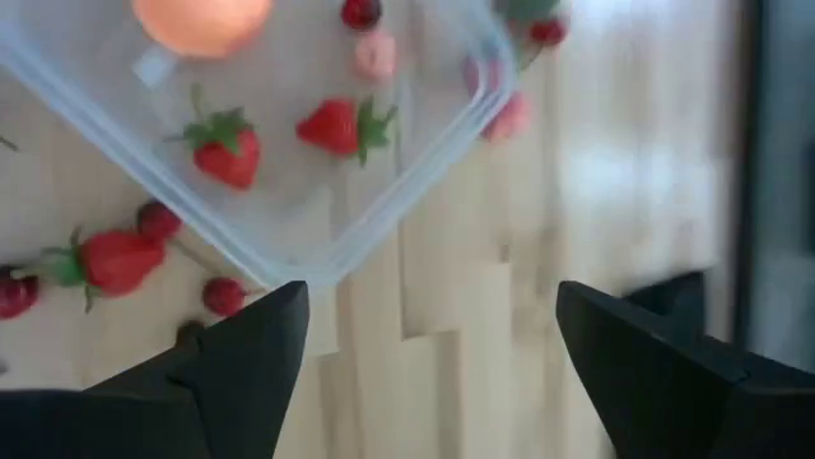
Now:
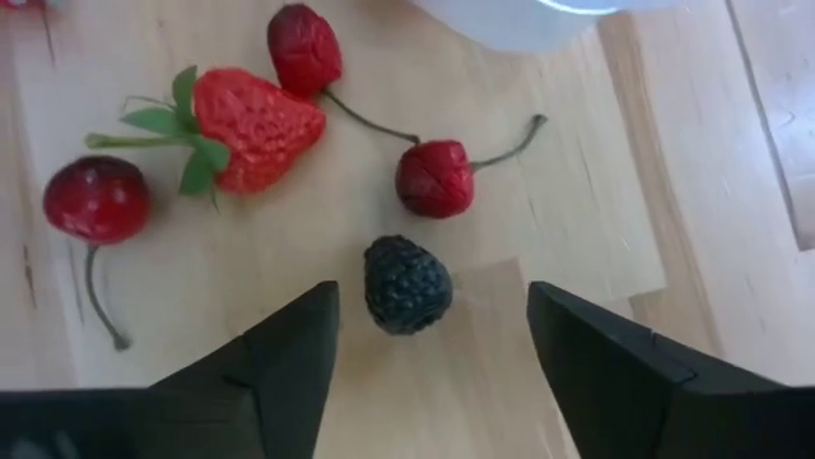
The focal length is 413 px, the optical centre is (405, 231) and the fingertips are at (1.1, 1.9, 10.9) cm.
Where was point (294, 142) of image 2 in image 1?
[144, 268]
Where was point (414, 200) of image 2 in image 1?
[209, 306]
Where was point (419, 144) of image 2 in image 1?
[218, 277]
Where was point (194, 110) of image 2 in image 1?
[82, 256]
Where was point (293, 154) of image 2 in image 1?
[144, 273]
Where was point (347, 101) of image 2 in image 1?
[183, 240]
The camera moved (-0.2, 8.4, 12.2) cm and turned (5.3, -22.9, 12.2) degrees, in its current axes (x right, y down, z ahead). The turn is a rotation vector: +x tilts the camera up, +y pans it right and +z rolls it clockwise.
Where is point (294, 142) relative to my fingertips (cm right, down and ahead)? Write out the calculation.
In image 1: (144, 268)
Lens distortion: small
Corrected for the turn = (144, 268) rotated by (-5.3, 22.9, -12.2) degrees = (349, 331)
Parallax in y = 331 - 142 = 189 px
Pixels from centre = 331 - 231 = 100 px
Depth = (focal length * move down - pixels from centre * move ahead) / parallax = (413 * 8.4 - 100 * 12.2) / 189 = (3469.2 - 1220) / 189 = 2249.2 / 189 = 11.9 cm
Right of the camera = (x - centre x) * depth / focal length = (294 - 405) * 11.9 / 413 = -3.2 cm
Down from the camera = (y - centre y) * depth / focal length = (142 - 231) * 11.9 / 413 = -2.6 cm
From the fingertips = (right, down, depth) - fingertips = (-3.2, -2.6, 11.9) - (1.1, 1.9, 10.9) = (-4.3, -4.5, 1.0) cm
Between the fingers? no
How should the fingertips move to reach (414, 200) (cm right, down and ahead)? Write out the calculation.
In image 1: (209, 306)
Lens distortion: small
Corrected for the turn = (209, 306) rotated by (-5.3, 22.9, -12.2) degrees = (406, 358)
Parallax in y = 358 - 200 = 158 px
Pixels from centre = 358 - 231 = 127 px
Depth = (focal length * move down - pixels from centre * move ahead) / parallax = (413 * 8.4 - 127 * 12.2) / 158 = (3469.2 - 1549.4) / 158 = 1919.8 / 158 = 12.2 cm
Right of the camera = (x - centre x) * depth / focal length = (414 - 405) * 12.2 / 413 = 0.3 cm
Down from the camera = (y - centre y) * depth / focal length = (200 - 231) * 12.2 / 413 = -0.9 cm
From the fingertips = (right, down, depth) - fingertips = (0.3, -0.9, 12.2) - (1.1, 1.9, 10.9) = (-0.8, -2.8, 1.3) cm
Between the fingers? no
